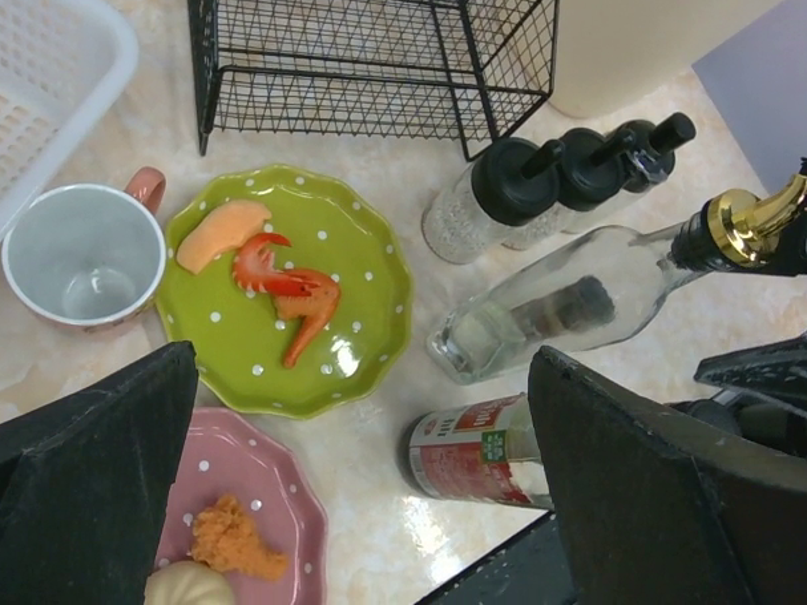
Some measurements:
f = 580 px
(1) Starting at the middle of the photo, does the path to the mug head away from or towards the left border?
Solution: Towards.
(2) If we cropped this photo down to only its right half, would the mug still be in it?
Solution: No.
